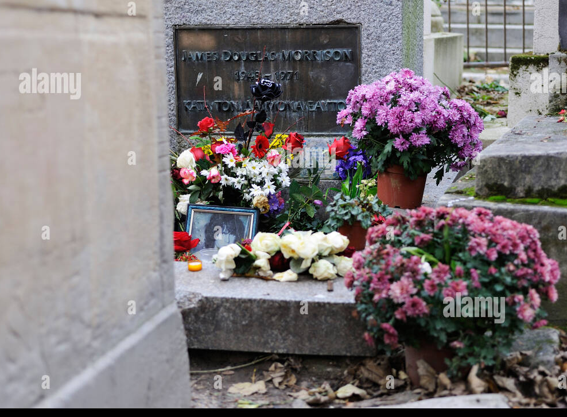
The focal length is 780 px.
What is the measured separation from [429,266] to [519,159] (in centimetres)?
96

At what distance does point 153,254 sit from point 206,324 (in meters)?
1.06

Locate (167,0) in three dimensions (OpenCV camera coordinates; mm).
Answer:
(-799, -1433, 5395)

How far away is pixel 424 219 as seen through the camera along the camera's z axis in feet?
9.56

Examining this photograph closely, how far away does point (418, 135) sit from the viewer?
4.26 meters

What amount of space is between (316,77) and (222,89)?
0.68m

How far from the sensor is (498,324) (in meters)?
2.72

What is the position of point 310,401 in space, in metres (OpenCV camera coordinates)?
(0.10, 0.74, 3.03)

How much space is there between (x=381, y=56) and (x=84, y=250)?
3459mm

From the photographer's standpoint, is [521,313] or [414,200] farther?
[414,200]

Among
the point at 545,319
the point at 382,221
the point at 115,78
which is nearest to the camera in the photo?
the point at 115,78

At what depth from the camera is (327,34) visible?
515cm

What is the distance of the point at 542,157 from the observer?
340 centimetres

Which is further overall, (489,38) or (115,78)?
(489,38)

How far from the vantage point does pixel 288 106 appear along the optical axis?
5.32m

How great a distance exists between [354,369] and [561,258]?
0.99 meters

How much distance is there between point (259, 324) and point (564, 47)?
9.94 feet

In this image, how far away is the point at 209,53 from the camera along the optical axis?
17.6 feet

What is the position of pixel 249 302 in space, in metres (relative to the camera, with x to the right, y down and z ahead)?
(-0.15, 0.40, 3.38)

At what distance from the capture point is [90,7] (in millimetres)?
2022

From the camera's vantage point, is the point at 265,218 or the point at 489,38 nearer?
the point at 265,218

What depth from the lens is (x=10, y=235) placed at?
1.74 metres
